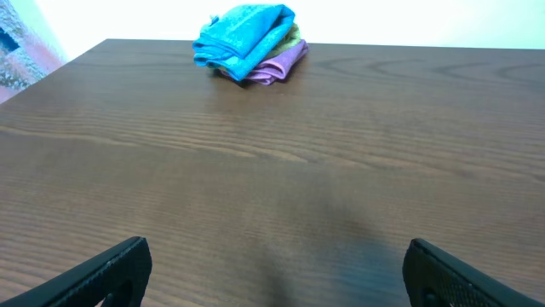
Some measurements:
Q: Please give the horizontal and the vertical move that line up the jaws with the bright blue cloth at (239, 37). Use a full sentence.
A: To center the bright blue cloth at (239, 37) on the tool axis, the gripper moves 51 millimeters left and 47 millimeters up.
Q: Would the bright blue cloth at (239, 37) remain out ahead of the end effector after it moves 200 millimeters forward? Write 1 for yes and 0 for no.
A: 1
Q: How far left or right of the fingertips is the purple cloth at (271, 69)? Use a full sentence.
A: The TCP must translate sideways to align with the purple cloth at (271, 69), by 6 millimeters left.
